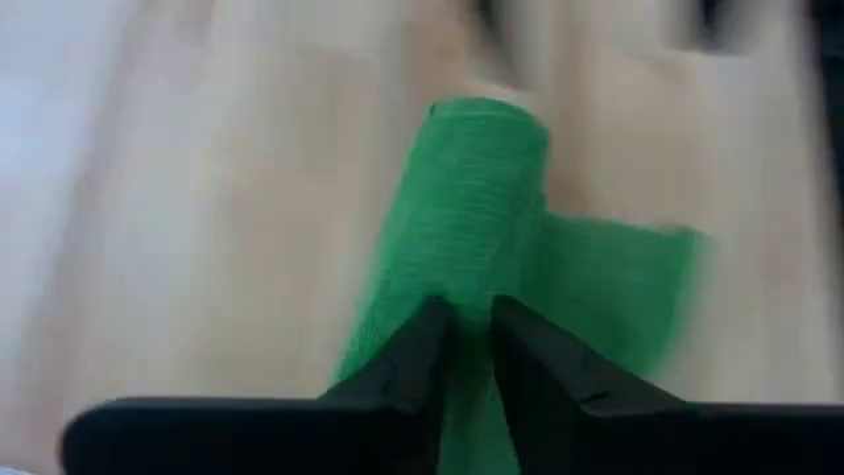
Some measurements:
[INFO] vertical error from the gripper axis to the green cloth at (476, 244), wrist view (centimetres; count up as positive): 1.8
[INFO] the green cloth lateral offset from the fingertips (centimetres; positive means right): 0.3
